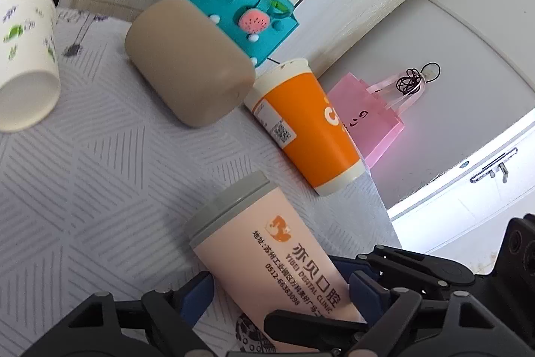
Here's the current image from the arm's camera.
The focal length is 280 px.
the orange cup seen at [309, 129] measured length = 13.7 cm
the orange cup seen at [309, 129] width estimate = 7.0 cm
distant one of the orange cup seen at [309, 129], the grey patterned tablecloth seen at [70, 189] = the orange cup
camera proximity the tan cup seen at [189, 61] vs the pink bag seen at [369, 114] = the tan cup
